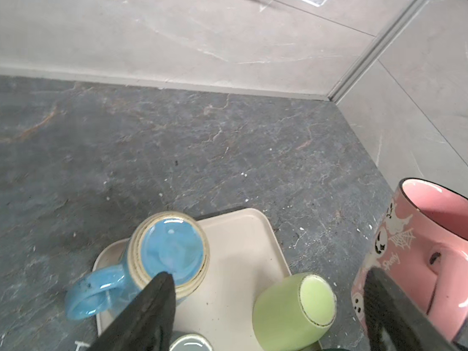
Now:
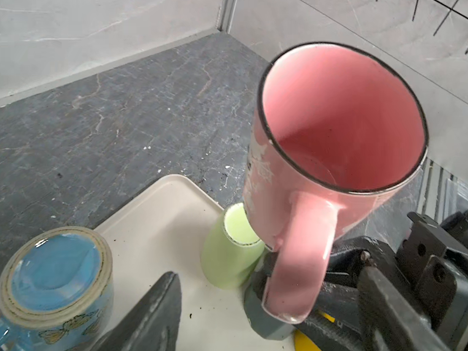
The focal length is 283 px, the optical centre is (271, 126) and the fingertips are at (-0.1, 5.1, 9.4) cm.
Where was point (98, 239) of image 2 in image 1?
[206, 241]
